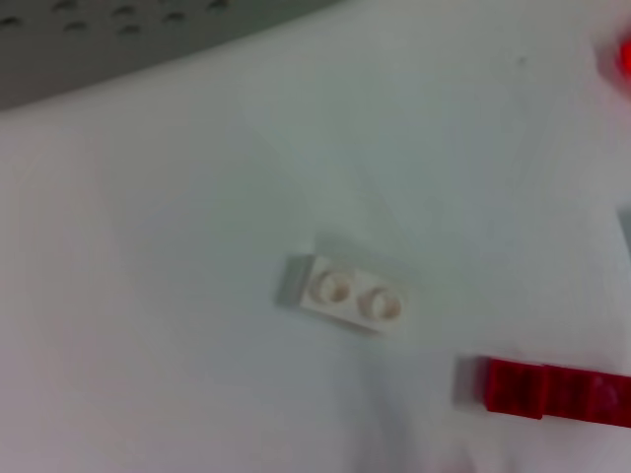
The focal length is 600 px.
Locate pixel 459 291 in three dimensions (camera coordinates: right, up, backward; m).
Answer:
(0.047, -0.016, -0.188)

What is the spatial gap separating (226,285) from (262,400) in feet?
0.12

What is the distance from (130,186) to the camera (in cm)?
17.0

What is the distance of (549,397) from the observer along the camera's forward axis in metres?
0.19

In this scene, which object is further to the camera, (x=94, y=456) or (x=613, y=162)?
(x=613, y=162)

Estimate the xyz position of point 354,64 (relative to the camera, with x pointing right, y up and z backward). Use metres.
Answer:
(0.014, 0.054, -0.184)

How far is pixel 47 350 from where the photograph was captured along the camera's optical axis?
0.536ft

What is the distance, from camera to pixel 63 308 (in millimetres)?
165

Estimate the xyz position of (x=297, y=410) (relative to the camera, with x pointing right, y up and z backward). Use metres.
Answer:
(-0.003, -0.050, -0.176)

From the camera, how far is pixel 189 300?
0.17 meters

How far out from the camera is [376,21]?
0.610 feet

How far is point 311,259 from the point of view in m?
0.18

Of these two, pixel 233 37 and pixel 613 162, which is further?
pixel 613 162

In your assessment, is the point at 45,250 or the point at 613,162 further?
the point at 613,162

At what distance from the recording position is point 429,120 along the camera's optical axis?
0.19m

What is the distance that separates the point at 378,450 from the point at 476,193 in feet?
0.28

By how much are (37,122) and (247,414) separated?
0.10 metres

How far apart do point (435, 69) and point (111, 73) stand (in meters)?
0.10

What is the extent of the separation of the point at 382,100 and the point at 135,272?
9.0 cm

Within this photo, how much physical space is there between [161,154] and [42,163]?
0.03m

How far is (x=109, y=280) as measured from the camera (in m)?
0.17
